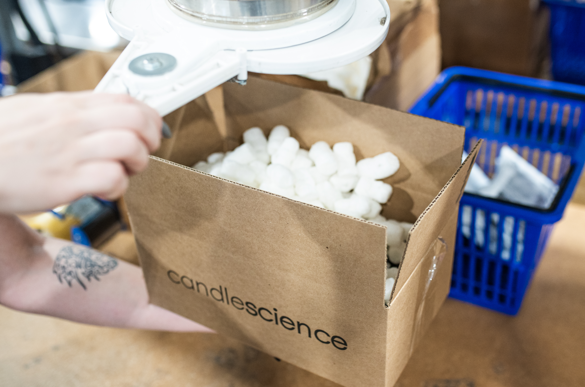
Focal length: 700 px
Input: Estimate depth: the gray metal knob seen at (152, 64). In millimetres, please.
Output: Roughly 532 millimetres
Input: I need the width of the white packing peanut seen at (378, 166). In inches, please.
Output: Roughly 0.9 inches
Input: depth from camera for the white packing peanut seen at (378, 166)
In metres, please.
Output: Roughly 0.700 metres
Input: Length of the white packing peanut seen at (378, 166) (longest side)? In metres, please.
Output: Roughly 0.043 metres
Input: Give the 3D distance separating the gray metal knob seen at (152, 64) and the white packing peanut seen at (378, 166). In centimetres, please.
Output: Roughly 26.5 centimetres
